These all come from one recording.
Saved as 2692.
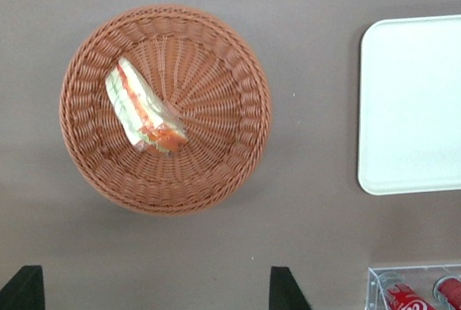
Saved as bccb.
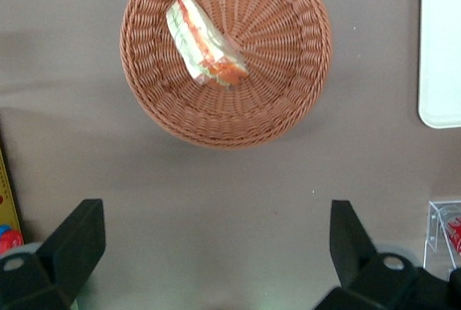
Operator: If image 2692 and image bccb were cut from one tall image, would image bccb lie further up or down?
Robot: down
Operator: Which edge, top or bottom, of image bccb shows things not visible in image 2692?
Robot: bottom
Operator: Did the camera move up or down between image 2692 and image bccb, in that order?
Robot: down
